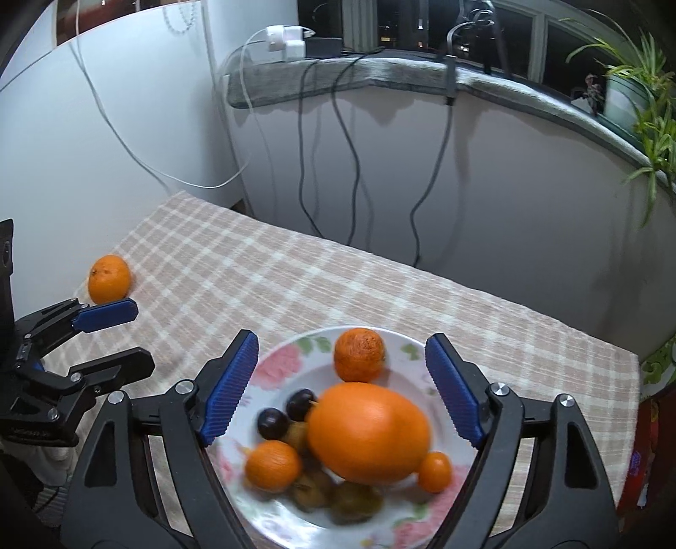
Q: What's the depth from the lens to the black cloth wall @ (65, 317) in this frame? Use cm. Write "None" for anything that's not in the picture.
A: None
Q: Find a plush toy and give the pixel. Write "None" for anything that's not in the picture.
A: None
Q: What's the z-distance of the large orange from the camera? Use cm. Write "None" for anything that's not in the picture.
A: 11.1 cm
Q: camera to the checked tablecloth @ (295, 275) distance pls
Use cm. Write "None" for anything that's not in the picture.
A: 27.5 cm
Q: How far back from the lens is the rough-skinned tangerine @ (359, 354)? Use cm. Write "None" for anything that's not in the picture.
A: 15.9 cm
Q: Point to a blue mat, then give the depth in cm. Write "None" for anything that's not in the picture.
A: None
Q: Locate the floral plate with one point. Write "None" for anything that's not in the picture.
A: (274, 363)
